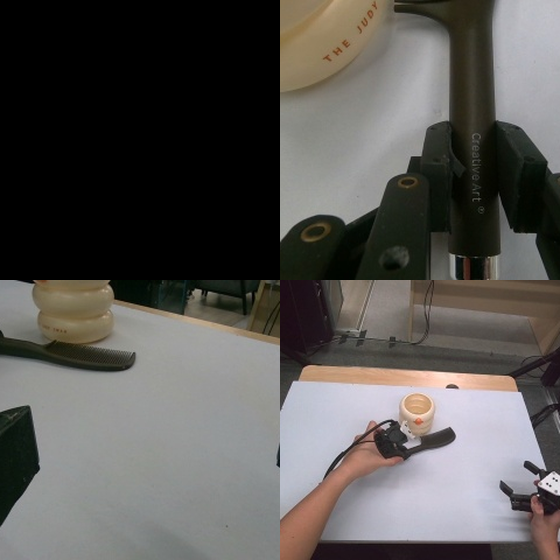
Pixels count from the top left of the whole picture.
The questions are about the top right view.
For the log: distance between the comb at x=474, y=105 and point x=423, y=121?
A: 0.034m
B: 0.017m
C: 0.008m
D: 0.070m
A
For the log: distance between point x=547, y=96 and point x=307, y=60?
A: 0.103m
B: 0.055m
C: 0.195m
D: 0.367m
A
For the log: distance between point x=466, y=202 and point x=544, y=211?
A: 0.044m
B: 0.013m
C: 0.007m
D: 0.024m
D
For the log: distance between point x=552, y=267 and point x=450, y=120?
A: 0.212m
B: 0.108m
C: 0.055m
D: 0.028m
C
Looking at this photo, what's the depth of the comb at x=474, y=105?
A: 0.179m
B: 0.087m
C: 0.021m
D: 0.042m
B
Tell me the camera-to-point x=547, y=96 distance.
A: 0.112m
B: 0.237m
A
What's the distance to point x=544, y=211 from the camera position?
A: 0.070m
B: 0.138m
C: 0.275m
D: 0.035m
A
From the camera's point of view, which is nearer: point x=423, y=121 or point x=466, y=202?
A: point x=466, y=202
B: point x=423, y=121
A
